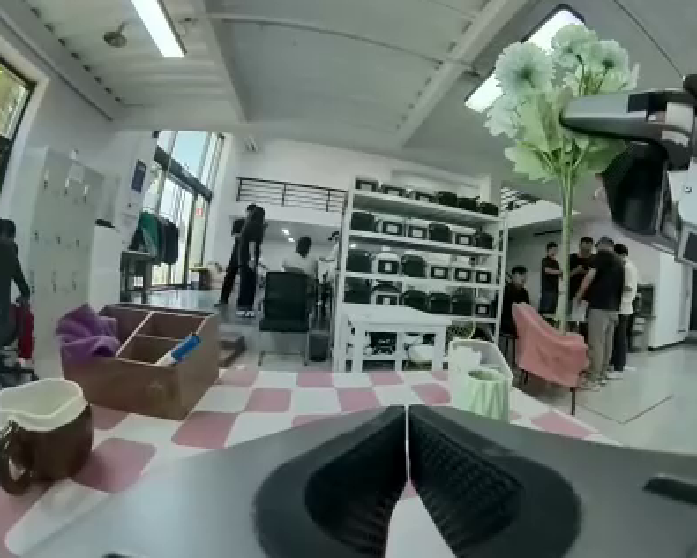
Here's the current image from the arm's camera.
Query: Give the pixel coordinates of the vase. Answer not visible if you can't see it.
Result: (484, 394)
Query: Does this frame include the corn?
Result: no
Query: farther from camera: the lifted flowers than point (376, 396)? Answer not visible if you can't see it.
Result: no
